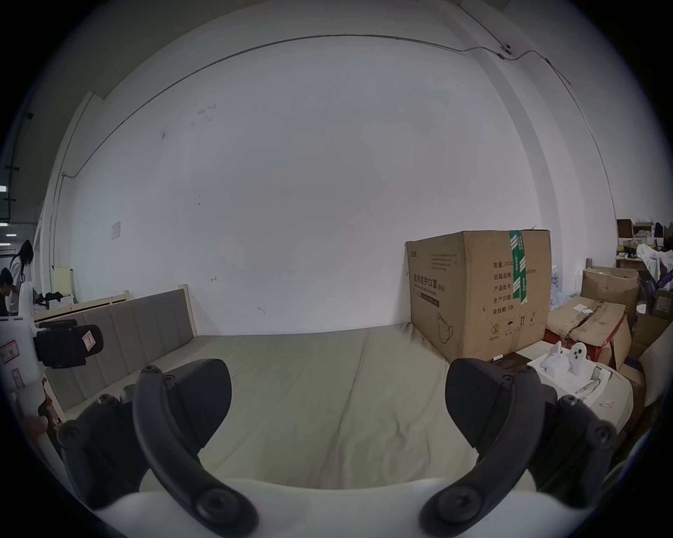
In three-dimensional space, how far apart are pixel (239, 398) and pixel (317, 177)? about 1203 mm
Need depth of pixel (456, 165) from the camera. about 1112 mm
How far away does pixel (332, 199) sit from the point where this was shot? about 1156 mm
Figure out the depth difference between pixel (505, 216) and the closer pixel (347, 387) about 524 mm
what depth is pixel (239, 398) at about 540 mm
Pixel (317, 177) and pixel (252, 385): which of them is farther from the lens? pixel (317, 177)
